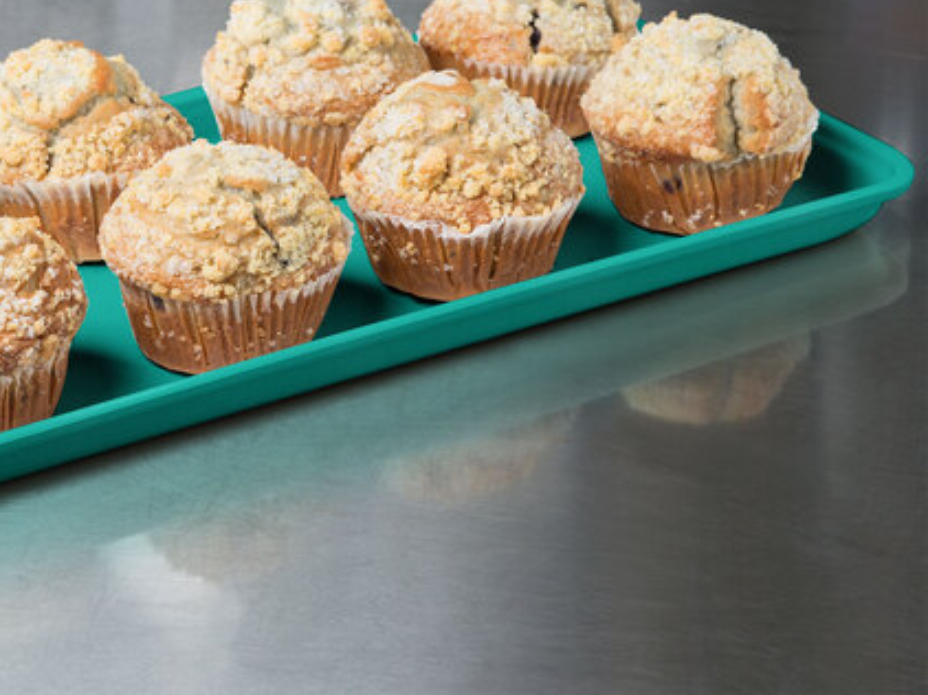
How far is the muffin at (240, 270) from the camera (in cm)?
110.2
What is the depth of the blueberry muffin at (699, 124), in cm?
117.9
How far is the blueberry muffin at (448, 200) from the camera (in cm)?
113.8
